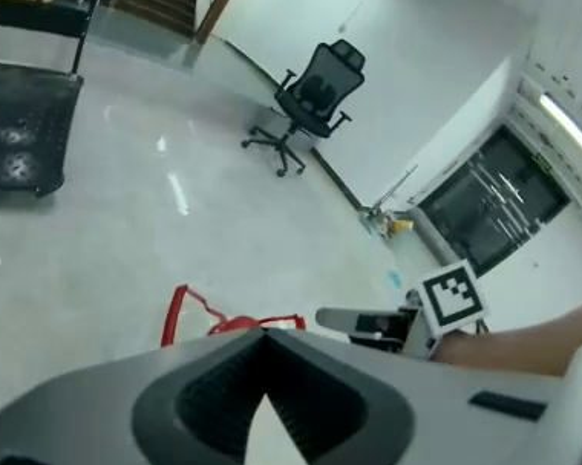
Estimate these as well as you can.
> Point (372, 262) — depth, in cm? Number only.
201.2
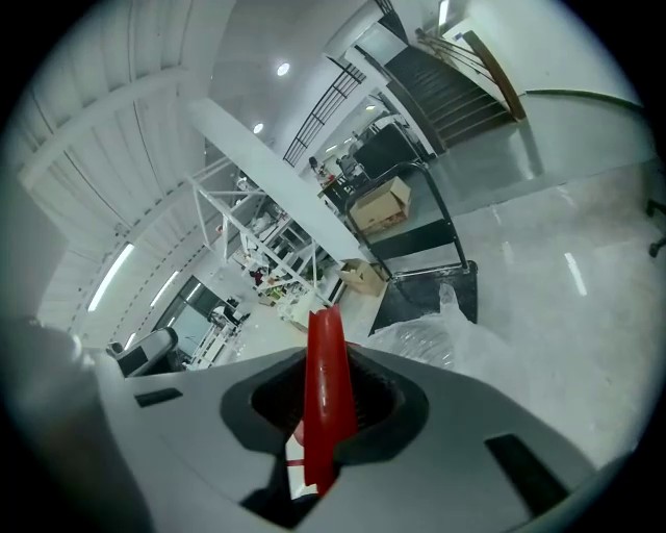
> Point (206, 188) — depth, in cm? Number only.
120.6
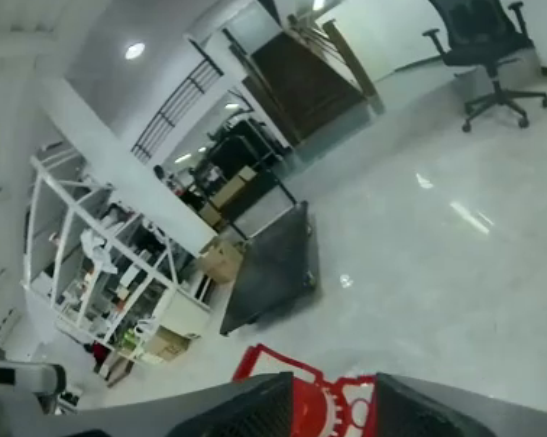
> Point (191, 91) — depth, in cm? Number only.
696.3
